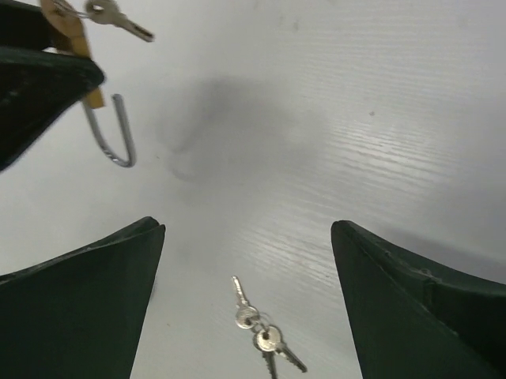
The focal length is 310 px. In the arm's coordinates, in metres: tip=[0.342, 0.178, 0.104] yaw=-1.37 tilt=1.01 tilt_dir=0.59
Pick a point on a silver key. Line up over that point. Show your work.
Silver key: pixel (104, 12)
Spot straight below the gripper: (314, 216)
Gap right in the picture ≈ -0.078 m
Gap up in the picture ≈ 0.117 m
Picture right, in the arm's axes = (cos(yaw), sin(yaw)) = (cos(-1.37), sin(-1.37)) = (0.199, -0.980)
Picture up, in the arm's axes = (-sin(yaw), cos(yaw)) = (0.980, 0.199)
Move = gap right × picture right + gap up × picture up = -0.078 × (0.199, -0.980) + 0.117 × (0.980, 0.199) = (0.099, 0.100) m
Goal = tip + move = (0.342, 0.178) + (0.099, 0.100) = (0.441, 0.278) m
Length of the move = √(0.099² + 0.100²) = 0.141 m
Lined up before the move (within 0.02 m)? 0.141 ≥ 0.02, so no
